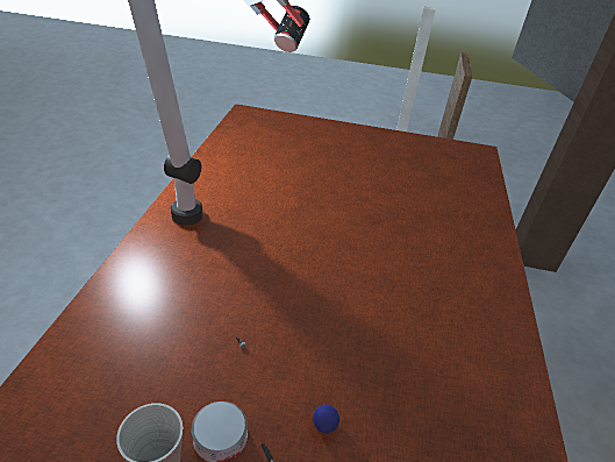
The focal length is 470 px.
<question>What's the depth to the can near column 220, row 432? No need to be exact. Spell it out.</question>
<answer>twenty-eight inches</answer>
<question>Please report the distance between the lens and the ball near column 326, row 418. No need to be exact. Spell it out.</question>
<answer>twenty-nine inches</answer>
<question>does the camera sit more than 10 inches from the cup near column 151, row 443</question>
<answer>yes</answer>
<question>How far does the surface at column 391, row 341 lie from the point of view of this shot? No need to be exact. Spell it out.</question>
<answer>thirty-six inches</answer>
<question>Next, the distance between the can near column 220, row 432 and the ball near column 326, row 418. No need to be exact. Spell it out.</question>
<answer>six inches</answer>
